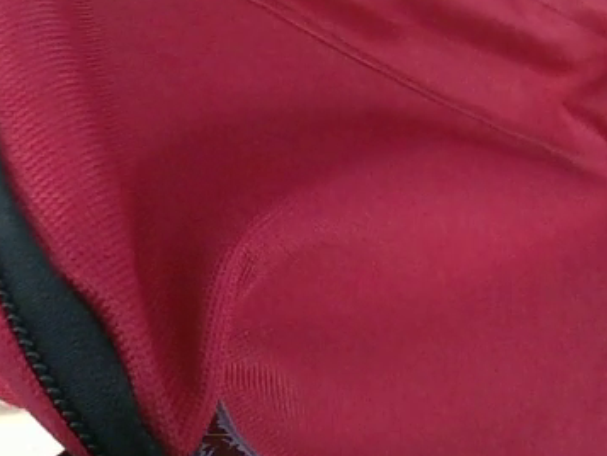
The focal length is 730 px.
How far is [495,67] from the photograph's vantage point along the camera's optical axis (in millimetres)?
331

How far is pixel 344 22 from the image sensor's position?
29.2cm

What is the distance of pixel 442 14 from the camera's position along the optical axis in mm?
313

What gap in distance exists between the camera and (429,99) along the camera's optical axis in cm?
31.3

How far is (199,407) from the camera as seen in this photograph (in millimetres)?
118

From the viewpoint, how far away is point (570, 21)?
345 millimetres

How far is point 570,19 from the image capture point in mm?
345

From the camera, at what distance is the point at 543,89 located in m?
0.345

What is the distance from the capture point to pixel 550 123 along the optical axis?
1.138 ft

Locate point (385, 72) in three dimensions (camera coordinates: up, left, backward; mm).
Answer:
(61, -31, -300)
